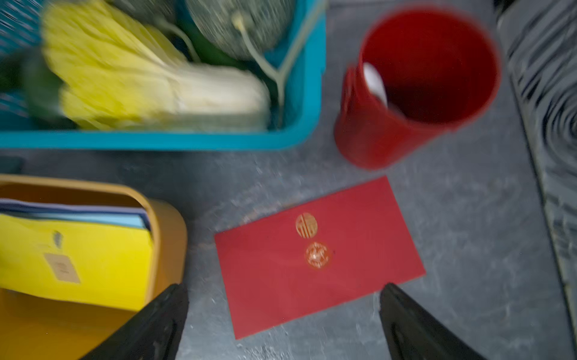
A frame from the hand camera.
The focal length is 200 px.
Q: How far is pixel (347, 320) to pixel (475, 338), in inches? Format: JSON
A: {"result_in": 5.2}
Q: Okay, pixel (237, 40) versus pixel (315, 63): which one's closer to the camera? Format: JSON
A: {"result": "pixel (315, 63)"}
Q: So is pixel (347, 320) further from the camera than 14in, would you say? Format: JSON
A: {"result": false}
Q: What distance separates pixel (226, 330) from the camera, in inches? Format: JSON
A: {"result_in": 9.0}
